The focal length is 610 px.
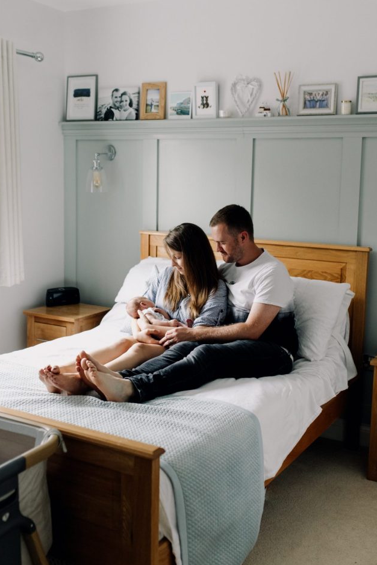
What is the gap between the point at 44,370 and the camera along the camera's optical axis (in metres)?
2.19

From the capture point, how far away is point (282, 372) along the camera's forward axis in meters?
2.65

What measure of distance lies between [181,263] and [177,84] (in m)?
1.36

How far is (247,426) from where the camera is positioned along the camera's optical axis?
6.82ft

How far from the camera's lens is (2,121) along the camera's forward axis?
3393 mm

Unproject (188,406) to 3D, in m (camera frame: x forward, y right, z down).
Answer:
(2.14, 0.00, 0.43)

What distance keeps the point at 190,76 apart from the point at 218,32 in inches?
11.6

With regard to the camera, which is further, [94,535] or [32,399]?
[32,399]

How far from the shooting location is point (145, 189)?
3.85 metres

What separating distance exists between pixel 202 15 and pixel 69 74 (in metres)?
1.01

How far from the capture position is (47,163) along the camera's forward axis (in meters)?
3.98

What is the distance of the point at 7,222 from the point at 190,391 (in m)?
1.73

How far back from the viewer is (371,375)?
3.28 meters

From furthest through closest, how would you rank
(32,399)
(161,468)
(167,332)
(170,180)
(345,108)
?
(170,180)
(345,108)
(167,332)
(32,399)
(161,468)

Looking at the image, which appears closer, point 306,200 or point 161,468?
point 161,468

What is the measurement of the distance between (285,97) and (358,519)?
2.14 meters

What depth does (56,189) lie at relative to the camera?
4075 millimetres

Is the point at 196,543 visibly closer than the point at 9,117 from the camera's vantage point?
Yes

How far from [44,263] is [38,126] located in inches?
35.0

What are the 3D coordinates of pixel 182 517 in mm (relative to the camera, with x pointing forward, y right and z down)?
(1728, -18, 659)

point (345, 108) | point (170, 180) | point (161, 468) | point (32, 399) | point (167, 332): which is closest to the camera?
point (161, 468)

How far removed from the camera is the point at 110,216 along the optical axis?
13.2ft

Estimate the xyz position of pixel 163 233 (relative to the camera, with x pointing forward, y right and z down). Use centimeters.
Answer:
(375, -15, -30)
